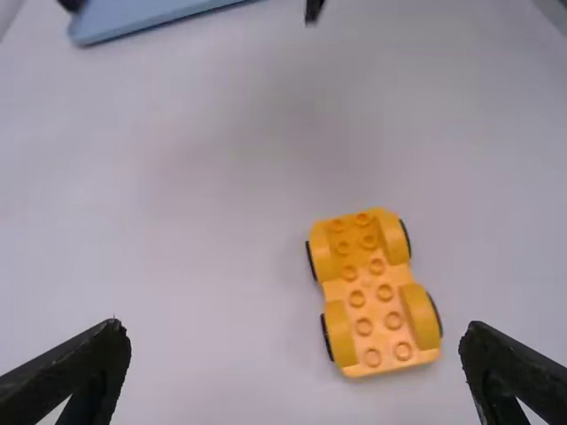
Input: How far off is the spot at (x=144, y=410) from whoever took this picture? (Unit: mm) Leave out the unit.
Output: 206
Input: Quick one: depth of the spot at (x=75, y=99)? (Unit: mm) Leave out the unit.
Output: 397
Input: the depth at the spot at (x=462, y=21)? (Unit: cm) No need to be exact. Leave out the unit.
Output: 33
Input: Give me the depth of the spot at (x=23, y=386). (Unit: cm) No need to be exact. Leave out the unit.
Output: 6
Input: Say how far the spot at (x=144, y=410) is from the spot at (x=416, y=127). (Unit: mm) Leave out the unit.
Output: 276
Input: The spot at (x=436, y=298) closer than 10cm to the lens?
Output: no
